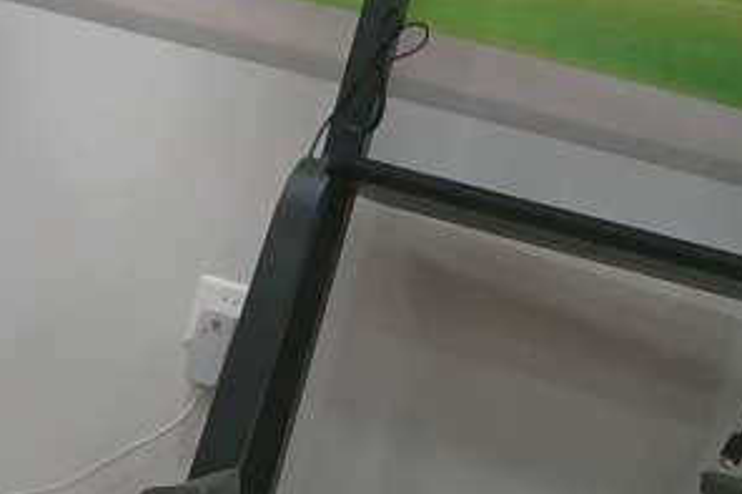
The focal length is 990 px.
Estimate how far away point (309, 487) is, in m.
1.150
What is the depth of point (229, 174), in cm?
115.9
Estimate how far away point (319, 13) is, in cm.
115.4
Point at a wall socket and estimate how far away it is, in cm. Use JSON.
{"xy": [211, 314], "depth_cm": 113.2}
